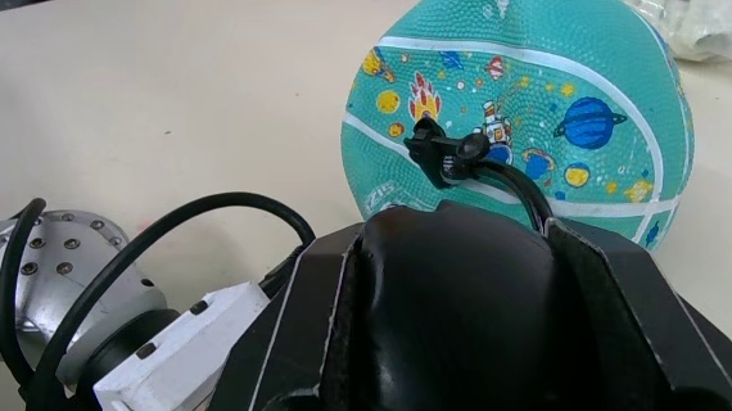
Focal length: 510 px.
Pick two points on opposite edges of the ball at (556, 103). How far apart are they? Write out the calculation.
Actual span ≈ 16.8 cm
Edge pixels: (355, 81), (692, 118)
Span in pixels = √((692 - 355)² + (118 - 81)²) = 339 px
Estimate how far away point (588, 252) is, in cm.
7.6
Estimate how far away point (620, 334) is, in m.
0.065
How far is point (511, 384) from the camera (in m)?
0.066
